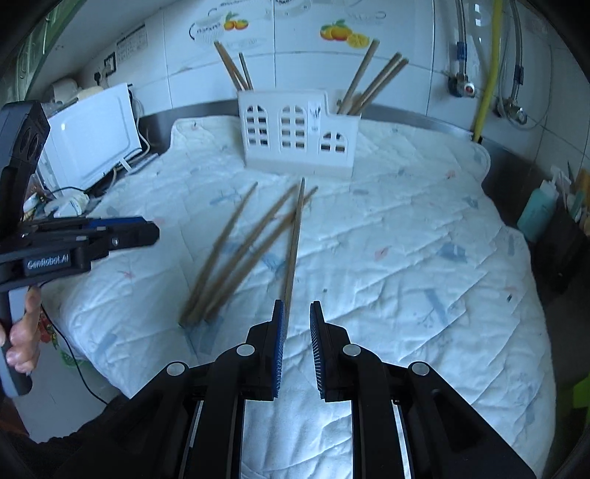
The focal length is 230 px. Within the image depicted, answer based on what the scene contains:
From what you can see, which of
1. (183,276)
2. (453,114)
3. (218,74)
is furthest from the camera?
(218,74)

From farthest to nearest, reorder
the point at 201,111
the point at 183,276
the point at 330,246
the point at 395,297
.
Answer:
the point at 201,111, the point at 330,246, the point at 183,276, the point at 395,297

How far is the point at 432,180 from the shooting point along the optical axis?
36.6 cm

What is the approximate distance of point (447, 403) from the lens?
46 mm

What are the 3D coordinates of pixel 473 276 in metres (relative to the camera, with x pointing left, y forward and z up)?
(-0.205, 0.199, -0.030)

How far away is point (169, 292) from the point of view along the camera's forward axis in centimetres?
19.8

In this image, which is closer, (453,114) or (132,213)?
(132,213)

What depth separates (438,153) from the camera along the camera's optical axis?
0.37 m

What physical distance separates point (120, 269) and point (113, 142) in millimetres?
486

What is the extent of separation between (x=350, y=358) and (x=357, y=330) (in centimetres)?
10.5

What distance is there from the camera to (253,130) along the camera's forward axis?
13.05 inches

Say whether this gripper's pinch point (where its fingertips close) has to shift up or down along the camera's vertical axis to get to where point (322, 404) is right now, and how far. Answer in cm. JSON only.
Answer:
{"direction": "down", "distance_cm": 6.8}

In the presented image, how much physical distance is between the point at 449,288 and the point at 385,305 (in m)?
0.08

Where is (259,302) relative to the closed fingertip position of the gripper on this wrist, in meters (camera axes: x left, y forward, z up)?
(0.031, 0.064, -0.009)

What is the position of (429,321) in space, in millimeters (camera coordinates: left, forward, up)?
(-120, 168, -63)

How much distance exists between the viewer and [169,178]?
1.249 ft

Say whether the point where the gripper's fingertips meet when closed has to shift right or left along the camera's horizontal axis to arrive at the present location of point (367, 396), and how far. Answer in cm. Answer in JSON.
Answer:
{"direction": "right", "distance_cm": 2.0}

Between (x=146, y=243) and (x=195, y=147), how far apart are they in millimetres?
464

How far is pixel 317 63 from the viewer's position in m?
0.35

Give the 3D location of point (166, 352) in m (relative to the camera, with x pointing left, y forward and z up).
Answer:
(0.106, 0.155, -0.085)

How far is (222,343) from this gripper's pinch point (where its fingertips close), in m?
0.08

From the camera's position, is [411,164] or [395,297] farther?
[411,164]

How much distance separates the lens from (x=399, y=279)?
0.671 feet

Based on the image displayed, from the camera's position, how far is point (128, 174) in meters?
0.41

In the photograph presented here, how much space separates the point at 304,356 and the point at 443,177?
43.7 cm

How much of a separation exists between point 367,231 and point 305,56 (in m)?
0.40
